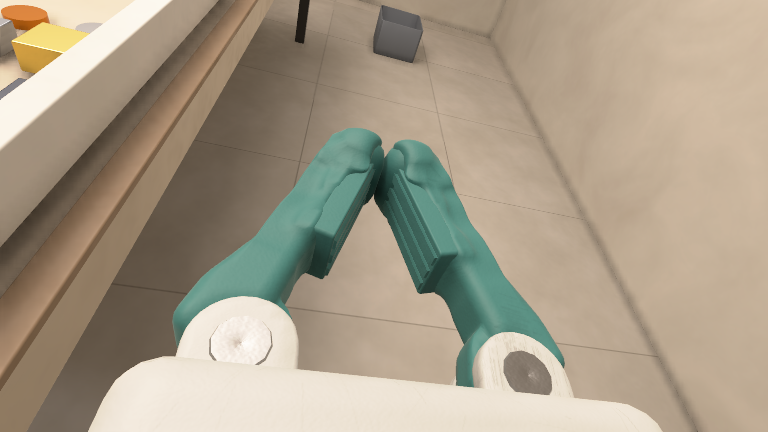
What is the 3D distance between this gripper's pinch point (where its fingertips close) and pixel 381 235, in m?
1.392

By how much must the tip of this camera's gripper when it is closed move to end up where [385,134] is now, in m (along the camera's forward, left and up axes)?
(1.892, -0.009, 0.391)

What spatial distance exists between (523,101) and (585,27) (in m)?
0.620

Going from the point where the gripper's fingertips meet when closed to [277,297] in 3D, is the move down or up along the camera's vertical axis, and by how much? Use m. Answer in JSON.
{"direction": "down", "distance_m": 0.031}

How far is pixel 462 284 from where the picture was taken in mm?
91

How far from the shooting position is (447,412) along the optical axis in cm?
4.9

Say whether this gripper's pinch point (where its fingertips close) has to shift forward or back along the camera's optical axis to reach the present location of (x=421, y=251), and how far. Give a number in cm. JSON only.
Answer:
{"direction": "back", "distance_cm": 2.4}

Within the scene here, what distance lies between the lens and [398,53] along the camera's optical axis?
8.798 ft

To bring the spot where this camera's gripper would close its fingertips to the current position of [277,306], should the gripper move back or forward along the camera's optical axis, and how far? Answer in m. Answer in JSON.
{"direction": "back", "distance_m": 0.053}

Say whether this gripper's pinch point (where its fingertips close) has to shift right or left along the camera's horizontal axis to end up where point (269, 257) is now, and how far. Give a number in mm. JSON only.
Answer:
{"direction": "left", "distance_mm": 21}

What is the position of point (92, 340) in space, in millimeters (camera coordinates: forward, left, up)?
(991, 717, -306)

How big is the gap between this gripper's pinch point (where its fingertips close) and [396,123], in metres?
2.053

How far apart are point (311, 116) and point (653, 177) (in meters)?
1.505

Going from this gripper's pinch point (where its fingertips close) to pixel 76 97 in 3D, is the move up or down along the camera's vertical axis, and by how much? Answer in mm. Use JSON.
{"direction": "up", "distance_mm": 79}

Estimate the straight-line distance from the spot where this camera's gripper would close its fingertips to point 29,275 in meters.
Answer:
0.297

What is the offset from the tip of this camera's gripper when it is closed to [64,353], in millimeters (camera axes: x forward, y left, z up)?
(178, 236, -119)

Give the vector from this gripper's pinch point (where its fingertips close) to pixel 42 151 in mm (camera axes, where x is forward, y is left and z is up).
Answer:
(174, 249, 31)

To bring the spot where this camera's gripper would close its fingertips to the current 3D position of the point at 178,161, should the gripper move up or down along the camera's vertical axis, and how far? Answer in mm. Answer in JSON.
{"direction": "up", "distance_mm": 48}

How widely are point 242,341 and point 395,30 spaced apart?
2791mm

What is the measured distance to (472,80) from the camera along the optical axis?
2810mm
